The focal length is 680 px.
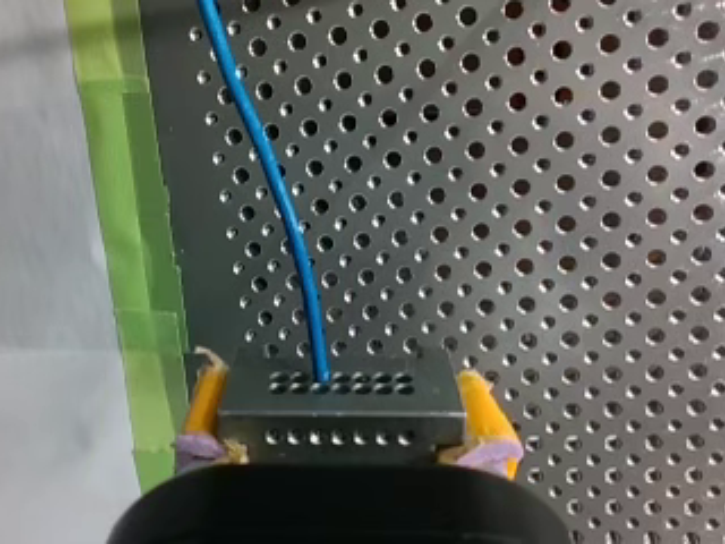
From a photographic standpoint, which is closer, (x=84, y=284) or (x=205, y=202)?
(x=205, y=202)

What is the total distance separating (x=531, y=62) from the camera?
318mm

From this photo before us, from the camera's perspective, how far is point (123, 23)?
1.119 ft

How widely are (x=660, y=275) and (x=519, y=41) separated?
130 mm

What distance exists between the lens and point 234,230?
0.37 metres

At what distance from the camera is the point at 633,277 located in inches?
13.50

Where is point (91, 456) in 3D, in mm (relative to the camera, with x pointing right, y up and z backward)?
(-173, -118, -427)

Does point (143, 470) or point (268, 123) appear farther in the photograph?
point (143, 470)

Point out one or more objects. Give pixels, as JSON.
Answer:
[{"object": "blue cable", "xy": [288, 193]}, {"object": "black connector", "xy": [338, 393]}]

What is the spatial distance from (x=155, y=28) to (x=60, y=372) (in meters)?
0.21

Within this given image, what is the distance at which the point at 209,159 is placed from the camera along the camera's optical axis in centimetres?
35.5

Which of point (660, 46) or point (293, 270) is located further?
point (293, 270)

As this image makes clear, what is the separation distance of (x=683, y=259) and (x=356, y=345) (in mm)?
167

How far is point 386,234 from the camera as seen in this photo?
35.2 cm

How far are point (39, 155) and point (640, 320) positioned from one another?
0.33m

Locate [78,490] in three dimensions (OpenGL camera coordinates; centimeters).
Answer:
(-18.6, -14.3, -43.7)

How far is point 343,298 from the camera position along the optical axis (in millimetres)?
366

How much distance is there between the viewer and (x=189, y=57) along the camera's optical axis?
341 millimetres
